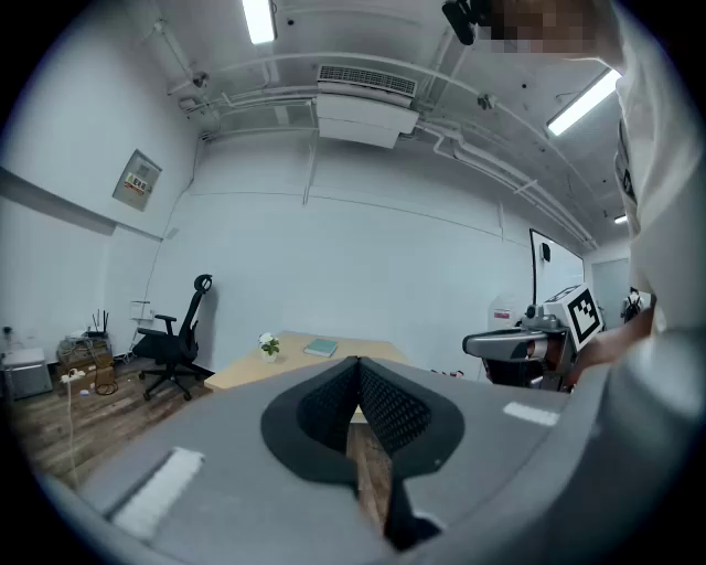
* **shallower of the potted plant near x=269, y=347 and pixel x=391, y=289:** potted plant near x=269, y=347
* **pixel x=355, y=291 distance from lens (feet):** 5
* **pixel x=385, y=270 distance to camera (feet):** 5
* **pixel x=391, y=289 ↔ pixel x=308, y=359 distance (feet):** 3
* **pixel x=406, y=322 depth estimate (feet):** 5
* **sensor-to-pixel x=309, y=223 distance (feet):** 5
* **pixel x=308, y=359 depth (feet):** 3
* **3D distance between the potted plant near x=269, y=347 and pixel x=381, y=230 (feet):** 5
